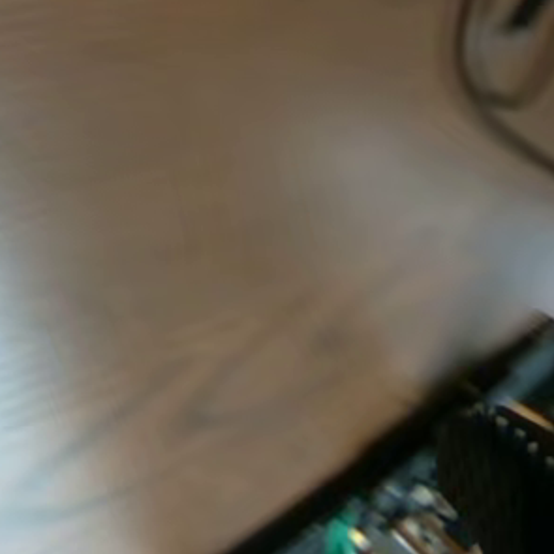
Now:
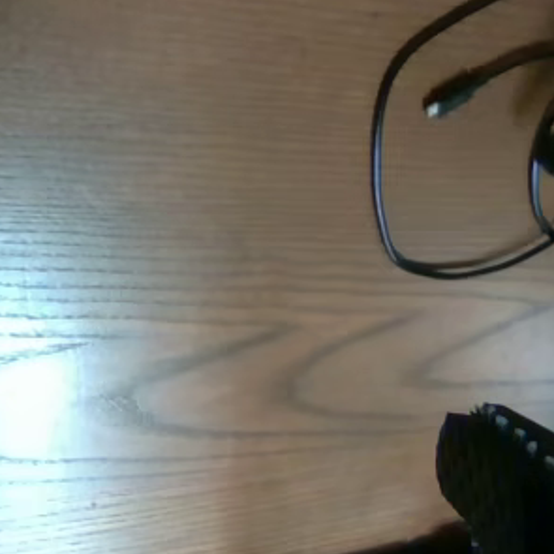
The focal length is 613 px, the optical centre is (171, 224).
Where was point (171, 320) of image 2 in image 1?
[43, 416]
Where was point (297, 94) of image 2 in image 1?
[135, 112]
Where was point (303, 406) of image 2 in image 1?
[216, 421]
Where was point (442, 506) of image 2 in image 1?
[362, 431]
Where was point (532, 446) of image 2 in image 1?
on the gripper
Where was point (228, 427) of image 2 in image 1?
[140, 476]
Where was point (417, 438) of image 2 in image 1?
[334, 392]
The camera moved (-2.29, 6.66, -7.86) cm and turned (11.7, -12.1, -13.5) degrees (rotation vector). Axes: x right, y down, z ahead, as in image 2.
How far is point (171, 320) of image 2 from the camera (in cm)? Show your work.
Match in image 1: (43, 416)
Lens distortion: small
Without the rotation = (43, 416) rotated by (-11.7, 12.1, 13.5) degrees = (110, 533)
Shift in y = 533 - 320 = 213 px
Pixels from centre = 533 - 224 = 309 px
Depth = (focal length · move down - pixels from centre · move ahead) / shift = (613 · 6.66 - 309 · (-7.86)) / 213 = (4082.58 - (-2428.74)) / 213 = 6511.32 / 213 = 30.6 cm
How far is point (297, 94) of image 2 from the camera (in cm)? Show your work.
Match in image 1: (135, 112)
Lens distortion: small
Without the rotation = (135, 112) rotated by (-11.7, 12.1, 13.5) degrees = (276, 247)
Shift in y = 247 - 94 = 153 px
Pixels from centre = 247 - 224 = 23 px
Depth = (focal length · move down - pixels from centre · move ahead) / shift = (613 · 6.66 - 23 · (-7.86)) / 153 = (4082.58 - (-180.78)) / 153 = 4263.36 / 153 = 27.9 cm
